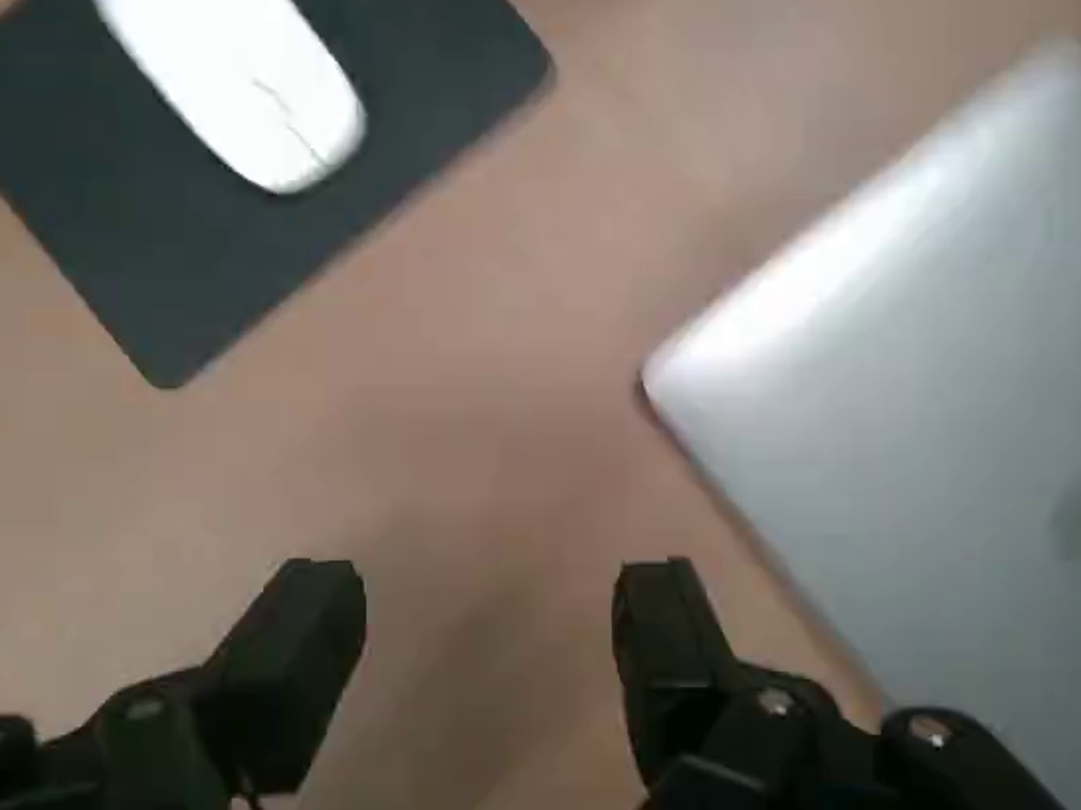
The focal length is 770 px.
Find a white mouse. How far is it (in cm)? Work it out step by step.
Position in the image: (232, 44)
Opposite edges: (166, 102), (294, 3)
Size in pixels = sqrt((294 - 166)**2 + (102 - 3)**2) = 162 px
Physical size ~ 6.1 cm
Depth = focal length * physical size / size in pixels = 770 * 6.1 / 162 = 29.0 cm
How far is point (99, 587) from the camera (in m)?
0.313
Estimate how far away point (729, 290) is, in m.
0.300
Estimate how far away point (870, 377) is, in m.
0.299
